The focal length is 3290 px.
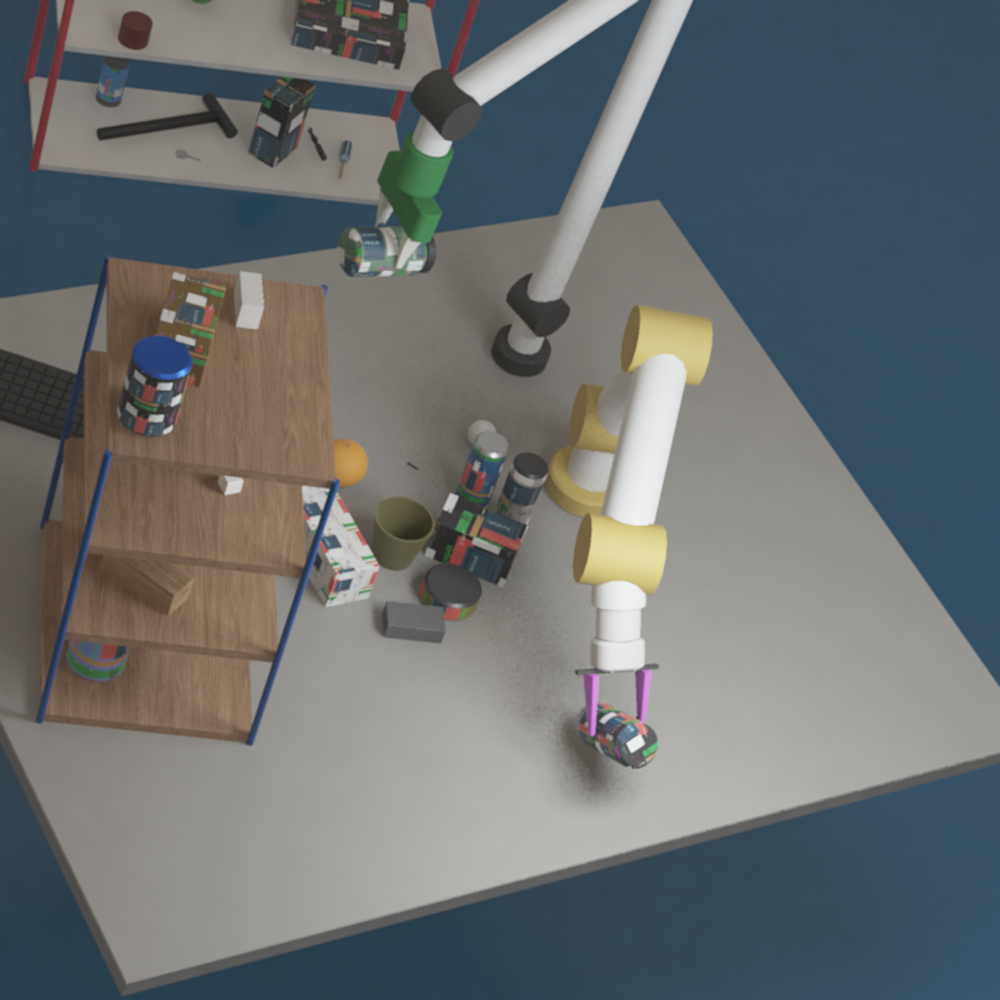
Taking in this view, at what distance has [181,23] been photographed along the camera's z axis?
625.6 cm

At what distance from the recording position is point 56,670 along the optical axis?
442.8cm

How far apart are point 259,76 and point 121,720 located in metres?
2.578

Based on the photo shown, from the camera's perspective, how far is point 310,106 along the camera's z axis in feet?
21.914

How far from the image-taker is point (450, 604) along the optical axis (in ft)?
15.342

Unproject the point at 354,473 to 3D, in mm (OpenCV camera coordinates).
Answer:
(-212, -39, 4788)

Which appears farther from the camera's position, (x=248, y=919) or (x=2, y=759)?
(x=2, y=759)

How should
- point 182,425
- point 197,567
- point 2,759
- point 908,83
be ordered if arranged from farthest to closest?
1. point 908,83
2. point 2,759
3. point 197,567
4. point 182,425

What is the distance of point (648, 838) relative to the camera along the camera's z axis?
451.9 cm

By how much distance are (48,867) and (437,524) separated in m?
0.963

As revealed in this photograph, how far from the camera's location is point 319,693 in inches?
178.85

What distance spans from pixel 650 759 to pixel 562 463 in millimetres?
632

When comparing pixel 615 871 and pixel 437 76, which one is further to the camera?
pixel 615 871

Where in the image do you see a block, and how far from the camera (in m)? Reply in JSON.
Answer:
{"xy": [248, 300], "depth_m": 4.212}

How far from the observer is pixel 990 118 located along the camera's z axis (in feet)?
23.849

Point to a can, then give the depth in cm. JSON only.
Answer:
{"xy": [483, 468], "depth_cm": 478.1}

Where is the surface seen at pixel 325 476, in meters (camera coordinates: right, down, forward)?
(-0.217, -0.029, 4.089)

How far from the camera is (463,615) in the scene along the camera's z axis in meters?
4.696

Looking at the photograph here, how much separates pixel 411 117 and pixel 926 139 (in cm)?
118.3
